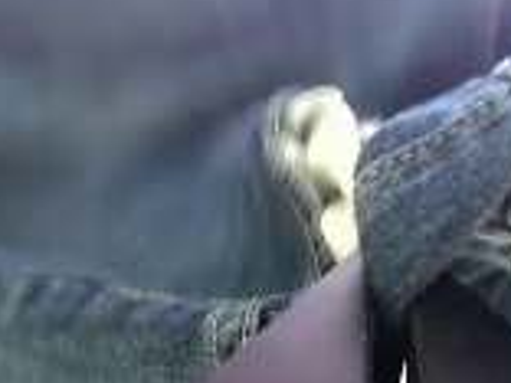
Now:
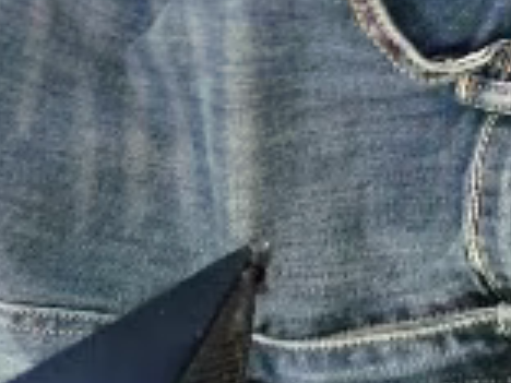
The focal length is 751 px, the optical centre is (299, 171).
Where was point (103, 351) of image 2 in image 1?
on the gripper
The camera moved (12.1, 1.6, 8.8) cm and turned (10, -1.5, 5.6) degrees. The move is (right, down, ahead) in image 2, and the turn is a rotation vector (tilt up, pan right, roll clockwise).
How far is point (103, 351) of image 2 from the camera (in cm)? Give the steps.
Same point in image 1: it moves with the camera, so can't triangulate
Depth by eye ≈ 11.4 cm
